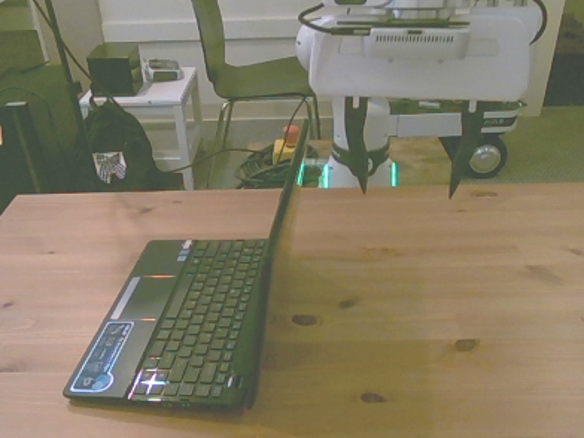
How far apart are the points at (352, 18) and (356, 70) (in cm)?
4.8
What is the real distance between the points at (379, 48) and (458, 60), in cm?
7.1
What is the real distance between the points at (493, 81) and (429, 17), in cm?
8.2
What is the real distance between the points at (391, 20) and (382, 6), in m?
0.02
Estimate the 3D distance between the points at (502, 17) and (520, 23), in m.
0.02
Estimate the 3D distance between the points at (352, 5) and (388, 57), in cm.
5.8
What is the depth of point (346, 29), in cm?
53.4
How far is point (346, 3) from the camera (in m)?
0.52
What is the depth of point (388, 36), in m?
0.53
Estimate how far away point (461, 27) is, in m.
0.51
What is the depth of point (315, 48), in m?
0.55
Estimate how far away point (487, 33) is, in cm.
50.9
